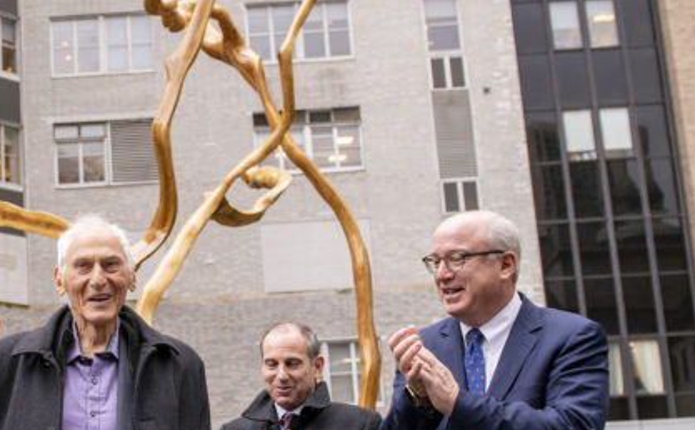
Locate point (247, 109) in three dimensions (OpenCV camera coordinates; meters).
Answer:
(-2.93, -3.09, 39.80)

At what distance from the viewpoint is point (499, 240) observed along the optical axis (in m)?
5.16

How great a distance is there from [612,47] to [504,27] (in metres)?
3.73

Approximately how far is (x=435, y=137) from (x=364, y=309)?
2569 cm

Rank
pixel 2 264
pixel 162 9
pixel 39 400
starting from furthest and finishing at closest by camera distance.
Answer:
pixel 2 264 → pixel 162 9 → pixel 39 400

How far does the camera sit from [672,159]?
41867mm

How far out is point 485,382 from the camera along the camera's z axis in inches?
207

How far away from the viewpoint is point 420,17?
40.7m

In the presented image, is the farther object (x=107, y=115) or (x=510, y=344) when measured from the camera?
(x=107, y=115)

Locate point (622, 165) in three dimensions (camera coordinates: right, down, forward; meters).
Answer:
(8.28, -1.49, 41.58)

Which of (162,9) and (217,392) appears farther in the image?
(217,392)

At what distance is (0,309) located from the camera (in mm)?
36446

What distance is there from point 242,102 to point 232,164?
1.86 metres

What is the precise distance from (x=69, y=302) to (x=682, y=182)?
3808cm

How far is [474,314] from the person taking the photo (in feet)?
17.2

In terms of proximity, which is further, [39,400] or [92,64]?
[92,64]

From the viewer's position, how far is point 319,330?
37.4 meters

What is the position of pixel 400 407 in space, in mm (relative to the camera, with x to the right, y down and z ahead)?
(196, 713, 5080)

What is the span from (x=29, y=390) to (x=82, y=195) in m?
35.3

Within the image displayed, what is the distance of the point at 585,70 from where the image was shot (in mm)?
42150

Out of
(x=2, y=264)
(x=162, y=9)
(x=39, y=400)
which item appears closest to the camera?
(x=39, y=400)

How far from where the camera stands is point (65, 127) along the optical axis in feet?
132

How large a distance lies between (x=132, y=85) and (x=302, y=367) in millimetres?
34246
